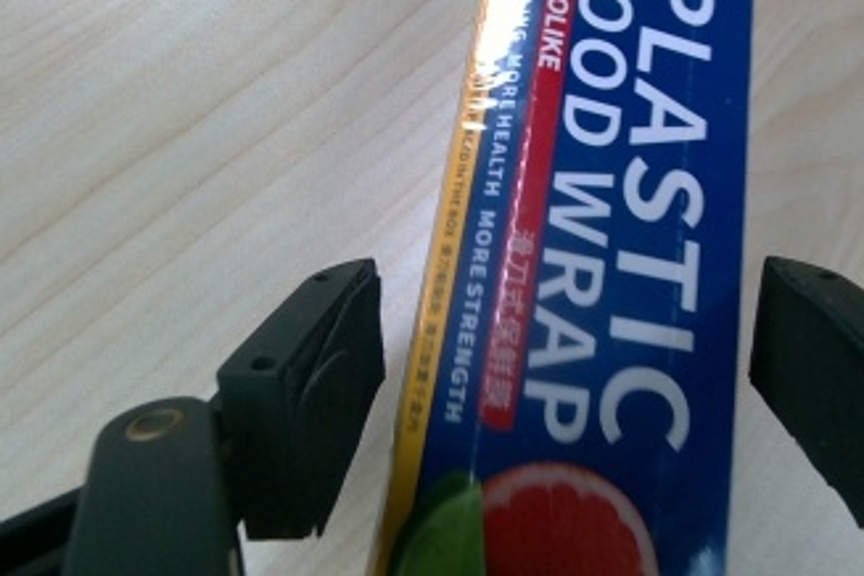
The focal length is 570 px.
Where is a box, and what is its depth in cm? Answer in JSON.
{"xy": [561, 458], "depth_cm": 7.4}
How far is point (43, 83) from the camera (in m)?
0.136
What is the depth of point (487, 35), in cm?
9.0
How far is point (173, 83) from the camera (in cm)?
14.0
